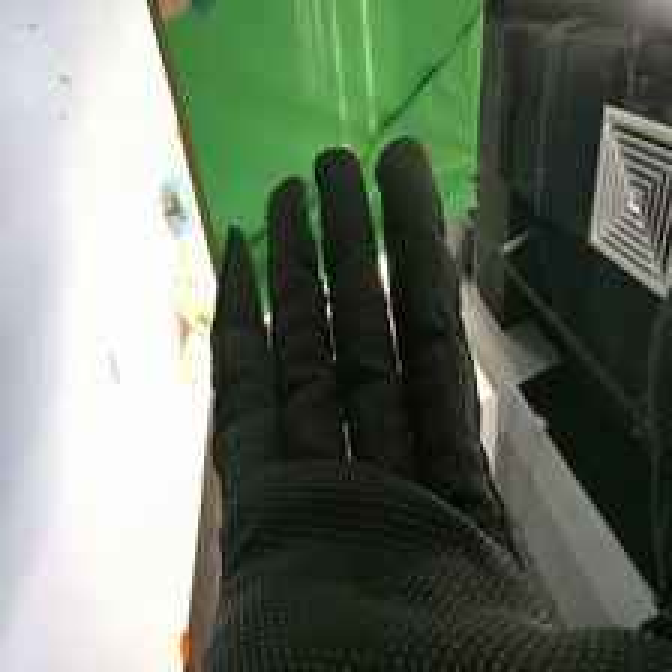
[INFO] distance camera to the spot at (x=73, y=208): 19cm
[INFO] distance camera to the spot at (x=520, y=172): 185cm
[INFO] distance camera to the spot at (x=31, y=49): 18cm
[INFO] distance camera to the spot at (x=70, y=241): 18cm
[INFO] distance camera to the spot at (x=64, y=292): 17cm
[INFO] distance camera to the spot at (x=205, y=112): 104cm
